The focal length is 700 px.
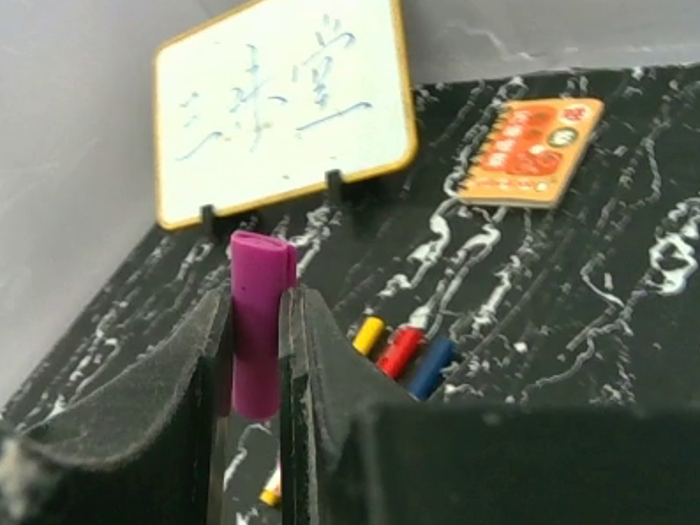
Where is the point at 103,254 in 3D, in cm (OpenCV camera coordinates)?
(-28.5, -0.9, 78.2)

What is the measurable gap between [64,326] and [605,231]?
1.854 feet

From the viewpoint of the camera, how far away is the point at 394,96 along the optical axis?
0.577 m

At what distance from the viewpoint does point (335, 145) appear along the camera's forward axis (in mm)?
602

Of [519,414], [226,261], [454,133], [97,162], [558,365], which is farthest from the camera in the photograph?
[97,162]

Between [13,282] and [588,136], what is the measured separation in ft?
1.914

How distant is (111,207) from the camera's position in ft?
2.574

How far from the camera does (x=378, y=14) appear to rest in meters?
0.595

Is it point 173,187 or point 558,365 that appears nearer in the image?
point 558,365

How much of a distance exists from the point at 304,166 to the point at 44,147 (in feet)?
1.014

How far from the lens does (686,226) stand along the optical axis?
16.53 inches

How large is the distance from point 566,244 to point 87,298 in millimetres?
529

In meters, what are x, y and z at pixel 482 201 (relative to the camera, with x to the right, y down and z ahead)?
(0.097, -0.045, 0.520)

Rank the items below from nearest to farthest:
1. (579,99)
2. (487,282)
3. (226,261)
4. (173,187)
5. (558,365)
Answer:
(558,365)
(487,282)
(579,99)
(226,261)
(173,187)

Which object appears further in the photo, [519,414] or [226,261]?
[226,261]

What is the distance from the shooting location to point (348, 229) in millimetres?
590

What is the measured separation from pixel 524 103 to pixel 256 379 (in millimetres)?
465

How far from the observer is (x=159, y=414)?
3.08 inches

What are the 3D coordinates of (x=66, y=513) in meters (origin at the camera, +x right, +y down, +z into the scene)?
(-0.015, 0.013, 0.036)

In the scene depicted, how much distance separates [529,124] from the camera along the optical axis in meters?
0.538

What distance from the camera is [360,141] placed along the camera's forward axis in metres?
0.589

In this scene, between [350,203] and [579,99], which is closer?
[579,99]

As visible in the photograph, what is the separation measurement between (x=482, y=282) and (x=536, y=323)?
0.181ft
